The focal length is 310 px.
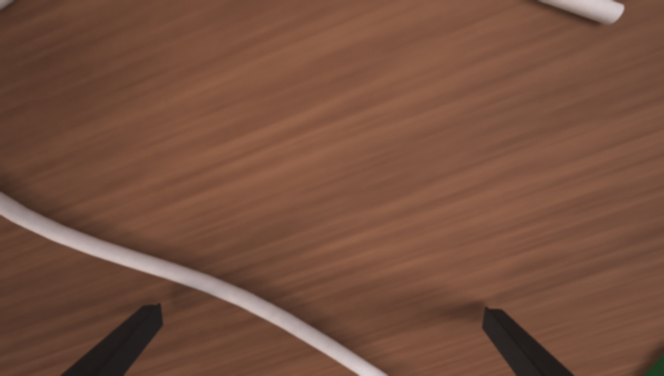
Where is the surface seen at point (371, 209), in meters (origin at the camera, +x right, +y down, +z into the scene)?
(0.013, 0.007, 0.100)

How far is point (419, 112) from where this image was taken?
93 mm

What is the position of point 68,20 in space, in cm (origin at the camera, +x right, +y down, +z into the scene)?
(-7.4, -4.7, 8.7)

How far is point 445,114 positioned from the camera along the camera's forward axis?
0.094 meters

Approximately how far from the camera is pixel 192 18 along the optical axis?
0.287 feet

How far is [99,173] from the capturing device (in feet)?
0.318

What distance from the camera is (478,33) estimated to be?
0.291 feet

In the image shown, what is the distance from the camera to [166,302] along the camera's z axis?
10.7 centimetres

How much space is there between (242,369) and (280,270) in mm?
42

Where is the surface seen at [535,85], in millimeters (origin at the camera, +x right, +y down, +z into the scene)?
(60, -30, 92)

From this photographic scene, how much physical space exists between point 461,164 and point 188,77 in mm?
86

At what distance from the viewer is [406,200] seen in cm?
9.9

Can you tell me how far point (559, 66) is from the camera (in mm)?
91

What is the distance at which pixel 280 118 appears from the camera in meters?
0.094
